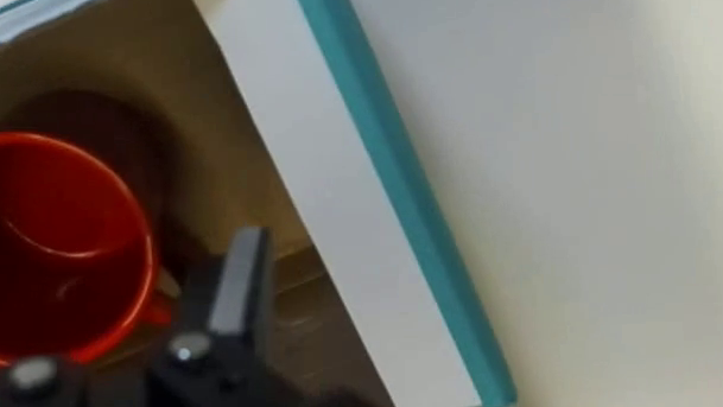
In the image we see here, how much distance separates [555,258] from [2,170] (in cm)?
26.2

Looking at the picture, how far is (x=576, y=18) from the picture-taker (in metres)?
0.39

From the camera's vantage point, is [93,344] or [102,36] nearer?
[93,344]

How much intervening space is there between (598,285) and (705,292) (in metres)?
0.06

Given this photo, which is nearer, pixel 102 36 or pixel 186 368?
pixel 186 368

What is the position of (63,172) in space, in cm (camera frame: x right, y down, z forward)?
(-13.2, -1.4, 38.3)

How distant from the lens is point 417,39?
1.270 ft

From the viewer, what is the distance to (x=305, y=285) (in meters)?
0.38

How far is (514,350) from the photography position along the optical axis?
45.2 cm

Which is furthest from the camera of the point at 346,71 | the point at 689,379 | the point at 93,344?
the point at 689,379

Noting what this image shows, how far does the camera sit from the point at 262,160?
0.40 metres

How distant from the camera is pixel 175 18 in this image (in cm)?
36.7

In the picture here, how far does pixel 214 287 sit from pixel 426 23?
270 mm

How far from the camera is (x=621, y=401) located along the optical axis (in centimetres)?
46.7

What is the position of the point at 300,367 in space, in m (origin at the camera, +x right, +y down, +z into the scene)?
(-0.023, 0.061, 0.326)

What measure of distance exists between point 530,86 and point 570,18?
3.5 cm

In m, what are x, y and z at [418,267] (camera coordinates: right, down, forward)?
(0.016, 0.018, 0.241)

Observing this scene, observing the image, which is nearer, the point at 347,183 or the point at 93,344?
the point at 347,183

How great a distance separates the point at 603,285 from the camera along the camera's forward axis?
1.448ft

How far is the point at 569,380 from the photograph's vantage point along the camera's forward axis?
0.46 metres

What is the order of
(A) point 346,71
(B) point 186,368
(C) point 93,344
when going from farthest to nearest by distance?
(C) point 93,344
(A) point 346,71
(B) point 186,368

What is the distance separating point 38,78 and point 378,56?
14.8 centimetres

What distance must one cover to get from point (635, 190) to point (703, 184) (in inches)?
1.30
